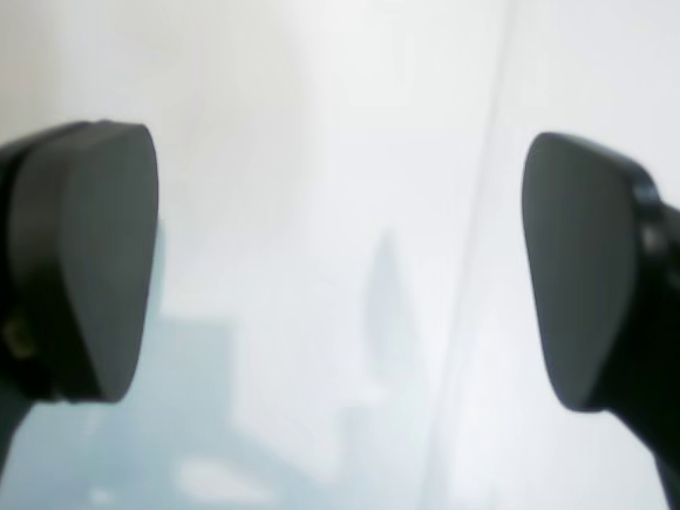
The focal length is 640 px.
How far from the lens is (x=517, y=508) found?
217mm

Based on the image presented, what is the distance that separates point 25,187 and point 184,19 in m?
0.123

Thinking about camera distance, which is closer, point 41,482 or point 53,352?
point 53,352

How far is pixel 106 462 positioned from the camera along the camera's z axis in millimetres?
195

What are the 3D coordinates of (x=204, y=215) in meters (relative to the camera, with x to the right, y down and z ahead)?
(-0.040, -0.012, 0.189)

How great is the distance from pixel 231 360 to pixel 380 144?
79 mm

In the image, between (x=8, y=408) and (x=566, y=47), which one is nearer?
(x=8, y=408)

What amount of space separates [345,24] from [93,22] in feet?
0.234

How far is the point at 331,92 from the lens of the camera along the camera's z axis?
189 mm

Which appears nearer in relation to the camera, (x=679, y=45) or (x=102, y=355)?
(x=102, y=355)

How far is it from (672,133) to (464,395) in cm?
10.8

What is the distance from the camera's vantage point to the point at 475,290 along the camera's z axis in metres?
0.204

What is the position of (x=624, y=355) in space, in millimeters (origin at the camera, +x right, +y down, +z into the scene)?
(35, 12, 79)

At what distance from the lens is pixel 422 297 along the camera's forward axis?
202mm

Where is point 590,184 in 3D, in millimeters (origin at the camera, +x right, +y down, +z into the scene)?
(32, -9, 84)

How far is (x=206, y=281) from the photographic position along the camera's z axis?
192 mm

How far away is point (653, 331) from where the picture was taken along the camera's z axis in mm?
76

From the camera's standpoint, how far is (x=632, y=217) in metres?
0.074

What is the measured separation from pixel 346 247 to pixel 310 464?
0.069 metres

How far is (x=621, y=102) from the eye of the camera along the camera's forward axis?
20.3 centimetres

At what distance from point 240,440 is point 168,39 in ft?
0.398
